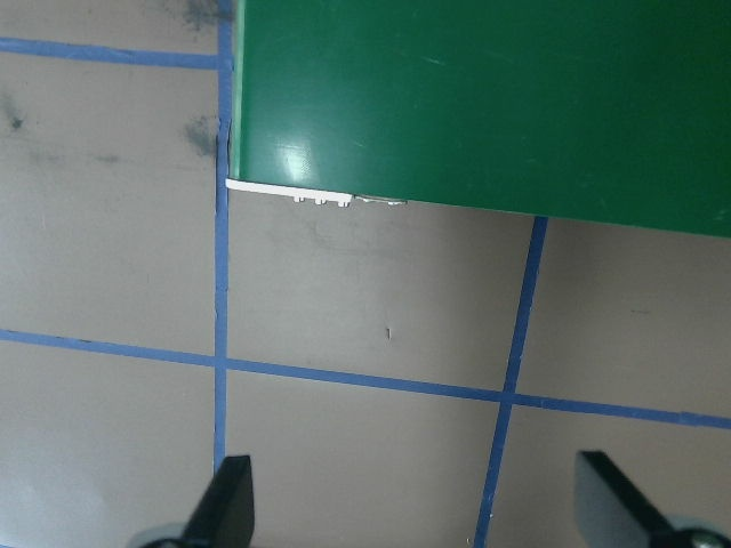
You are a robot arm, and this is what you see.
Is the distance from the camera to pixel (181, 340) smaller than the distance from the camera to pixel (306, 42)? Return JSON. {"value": false}
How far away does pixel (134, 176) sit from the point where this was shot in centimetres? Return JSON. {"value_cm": 40.8}
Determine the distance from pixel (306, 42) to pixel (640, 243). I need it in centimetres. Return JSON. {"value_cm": 27.5}
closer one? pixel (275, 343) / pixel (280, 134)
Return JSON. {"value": "pixel (280, 134)"}
